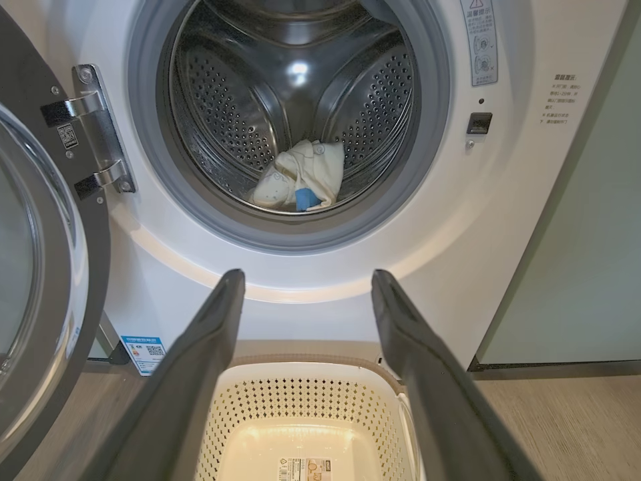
The depth at the point at <621, 178> is thirty-five centimetres.
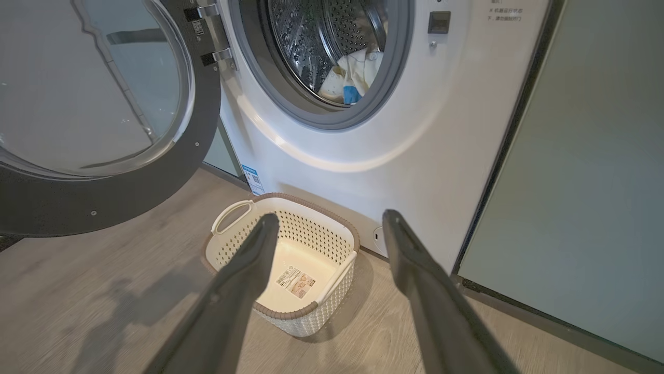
The depth at the point at <594, 74> is twenty-one centimetres.
